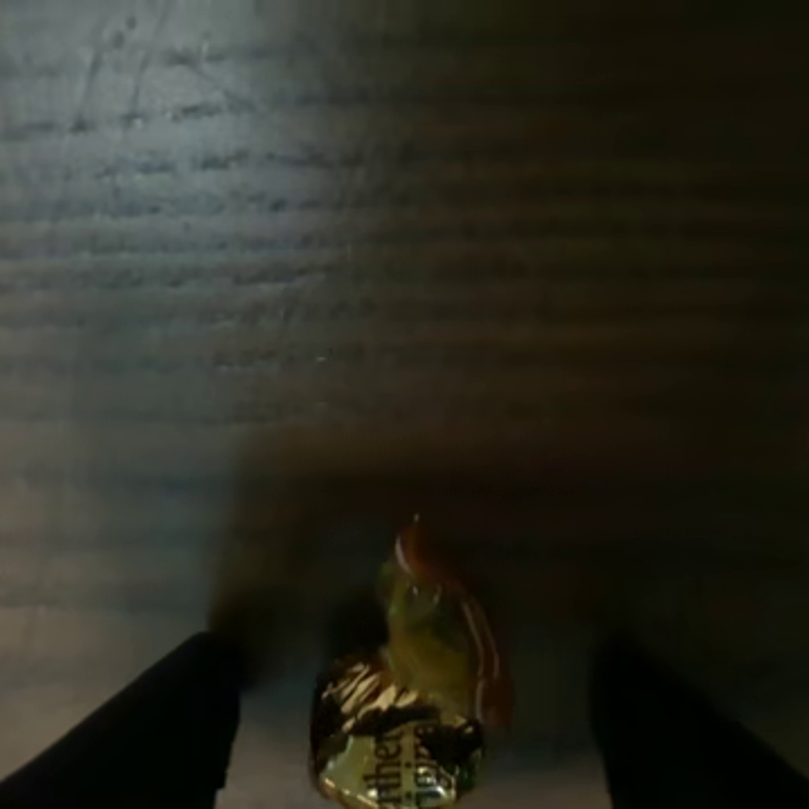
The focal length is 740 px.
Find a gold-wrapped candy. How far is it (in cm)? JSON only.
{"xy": [414, 697], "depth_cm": 8.1}
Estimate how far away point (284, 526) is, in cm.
8.7
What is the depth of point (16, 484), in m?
0.09
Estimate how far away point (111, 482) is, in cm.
8.5
